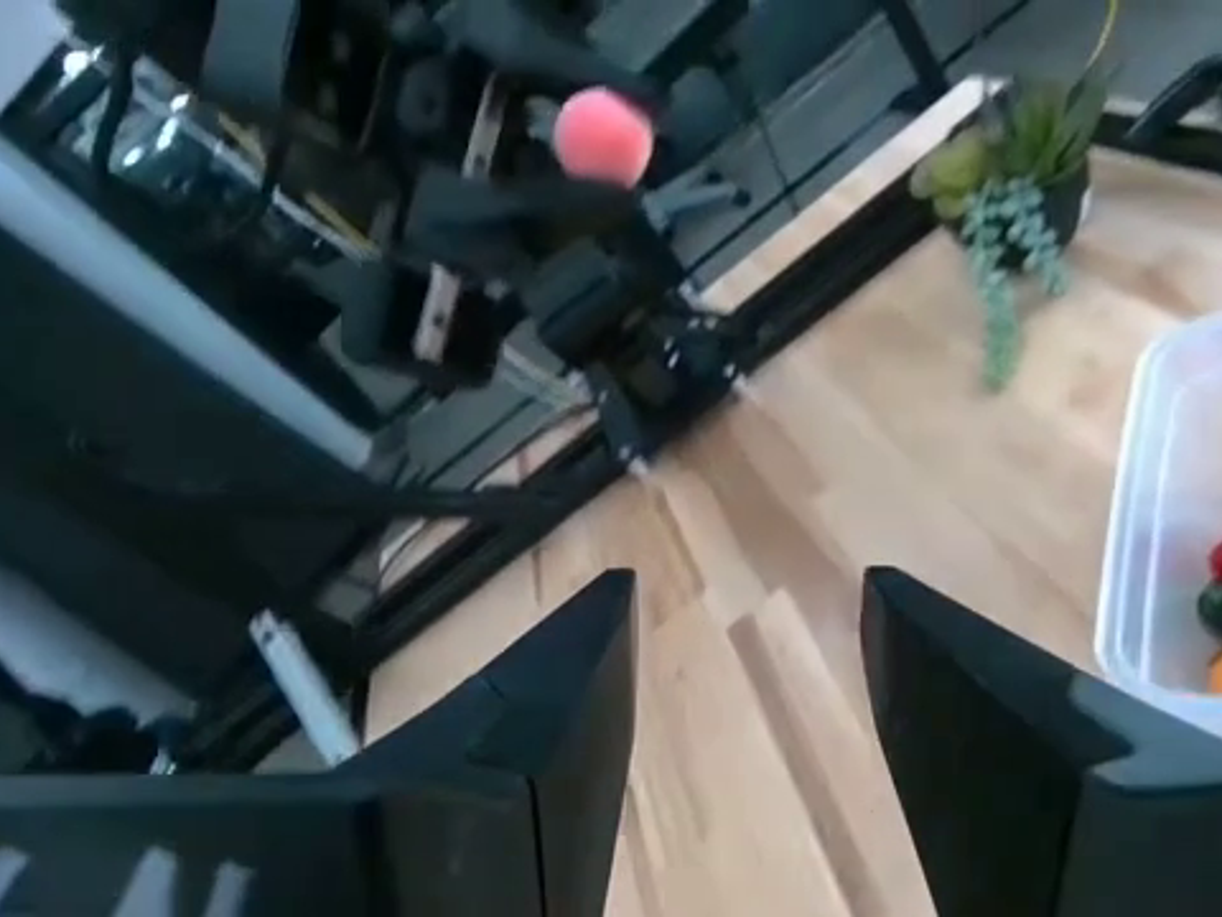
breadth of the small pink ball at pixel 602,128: 3.6 cm
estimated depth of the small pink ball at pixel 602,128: 29.3 cm
